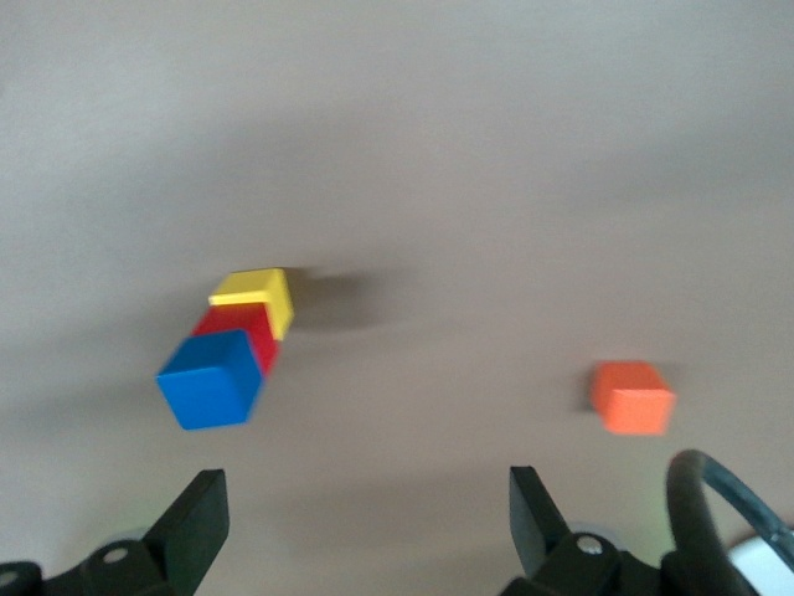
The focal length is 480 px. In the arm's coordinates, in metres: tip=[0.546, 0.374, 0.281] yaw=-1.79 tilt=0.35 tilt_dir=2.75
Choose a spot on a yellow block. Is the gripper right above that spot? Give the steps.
Yellow block: at (261, 284)
Where the gripper would land: (404, 223)
Error right in the image ≈ -0.120 m
Error up in the image ≈ -0.043 m
Image right, in the arm's axes = (cos(yaw), sin(yaw)) = (cos(-1.79), sin(-1.79)) = (-0.217, -0.976)
Image up, in the arm's axes = (-sin(yaw), cos(yaw)) = (0.976, -0.217)
Move = error right × image right + error up × image up = -0.120 × (-0.217, -0.976) + (-0.043) × (0.976, -0.217) = (-0.016, 0.126) m
Target = tip + move = (0.546, 0.374) + (-0.016, 0.126) = (0.530, 0.500) m
Length of the move = √((-0.016)² + 0.126²) = 0.127 m
Lined up (within 0.02 m)? 0.127 ≥ 0.02, so no
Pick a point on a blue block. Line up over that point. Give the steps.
Blue block: at (211, 381)
Where the gripper would land: (404, 223)
Error right in the image ≈ -0.119 m
Error up in the image ≈ -0.059 m
Image right, in the arm's axes = (cos(yaw), sin(yaw)) = (cos(-1.79), sin(-1.79)) = (-0.217, -0.976)
Image up, in the arm's axes = (-sin(yaw), cos(yaw)) = (0.976, -0.217)
Move = error right × image right + error up × image up = -0.119 × (-0.217, -0.976) + (-0.059) × (0.976, -0.217) = (-0.032, 0.129) m
Target = tip + move = (0.546, 0.374) + (-0.032, 0.129) = (0.514, 0.503) m
Length of the move = √((-0.032)² + 0.129²) = 0.133 m
Already lined up (within 0.02 m)? 0.133 ≥ 0.02, so no
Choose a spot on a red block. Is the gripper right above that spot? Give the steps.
Red block: at (249, 317)
Where the gripper would land: (404, 223)
Error right in the image ≈ -0.117 m
Error up in the image ≈ -0.051 m
Image right, in the arm's axes = (cos(yaw), sin(yaw)) = (cos(-1.79), sin(-1.79)) = (-0.217, -0.976)
Image up, in the arm's axes = (-sin(yaw), cos(yaw)) = (0.976, -0.217)
Move = error right × image right + error up × image up = -0.117 × (-0.217, -0.976) + (-0.051) × (0.976, -0.217) = (-0.024, 0.125) m
Target = tip + move = (0.546, 0.374) + (-0.024, 0.125) = (0.522, 0.499) m
Length of the move = √((-0.024)² + 0.125²) = 0.127 m
Lined up (within 0.02 m)? 0.127 ≥ 0.02, so no
